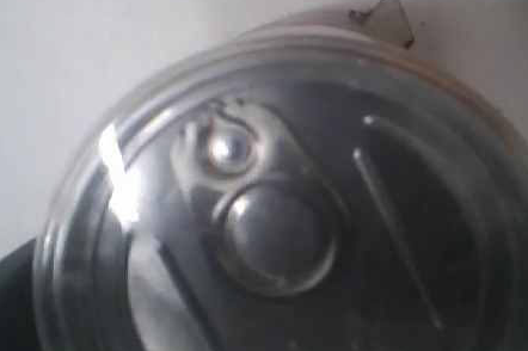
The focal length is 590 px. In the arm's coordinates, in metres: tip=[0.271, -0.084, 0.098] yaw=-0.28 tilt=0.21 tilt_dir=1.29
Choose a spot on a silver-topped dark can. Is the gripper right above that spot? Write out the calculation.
Silver-topped dark can: at (305, 245)
Going straight down, the gripper lands at: (309, 266)
Offset right in the picture ≈ -0.001 m
Offset up in the picture ≈ 0.018 m
Picture right, in the arm's axes = (cos(yaw), sin(yaw)) = (cos(-0.28), sin(-0.28)) = (0.961, -0.276)
Picture up, in the arm's axes = (-sin(yaw), cos(yaw)) = (0.276, 0.961)
Move = offset right * picture right + offset up * picture up = -0.001 * (0.961, -0.276) + 0.018 * (0.276, 0.961) = (0.004, 0.018) m
Target = tip + move = (0.271, -0.084) + (0.004, 0.018) = (0.275, -0.066) m
Length of the move = sqrt(0.004^2 + 0.018^2) = 0.018 m
Lined up (within 0.02 m)? 0.018 < 0.02, so yes
